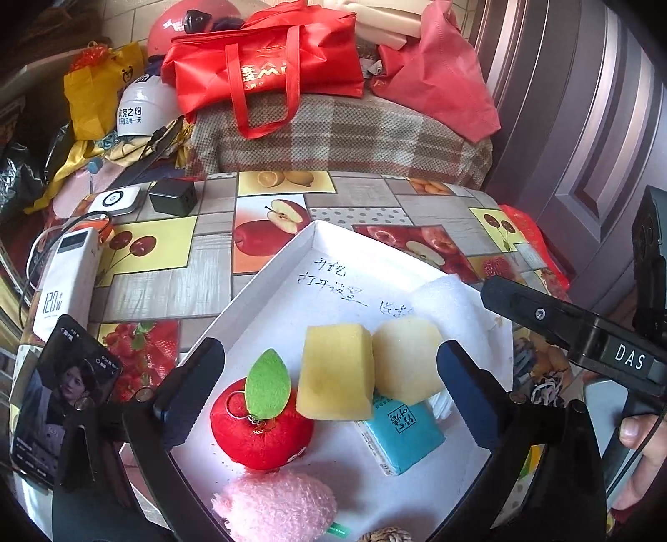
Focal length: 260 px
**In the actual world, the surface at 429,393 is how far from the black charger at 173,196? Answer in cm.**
It comes to 35.9 cm.

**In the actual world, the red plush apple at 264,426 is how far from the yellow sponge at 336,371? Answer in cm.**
It comes to 5.6 cm.

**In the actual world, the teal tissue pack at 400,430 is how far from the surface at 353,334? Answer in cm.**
It comes to 8.0 cm.

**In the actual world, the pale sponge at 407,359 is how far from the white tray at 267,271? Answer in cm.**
It comes to 13.9 cm.

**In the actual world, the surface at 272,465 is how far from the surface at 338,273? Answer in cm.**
It comes to 20.2 cm.

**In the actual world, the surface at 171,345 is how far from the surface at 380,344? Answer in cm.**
It comes to 18.2 cm.

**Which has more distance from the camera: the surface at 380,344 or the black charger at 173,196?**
My answer is the black charger at 173,196.

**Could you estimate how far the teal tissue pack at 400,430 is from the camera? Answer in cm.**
It's about 15.3 cm away.

